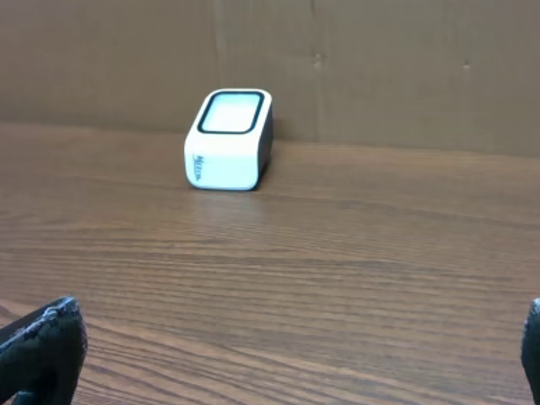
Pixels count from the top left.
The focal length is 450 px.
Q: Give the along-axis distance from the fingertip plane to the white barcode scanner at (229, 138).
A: That'd be 41 cm.
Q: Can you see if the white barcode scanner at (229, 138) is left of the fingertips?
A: yep
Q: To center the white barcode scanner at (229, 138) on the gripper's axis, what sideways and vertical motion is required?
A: You'd move 9 cm left and 13 cm down.
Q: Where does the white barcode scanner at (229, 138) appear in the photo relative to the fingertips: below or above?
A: The white barcode scanner at (229, 138) appears above the fingertips in the photo.
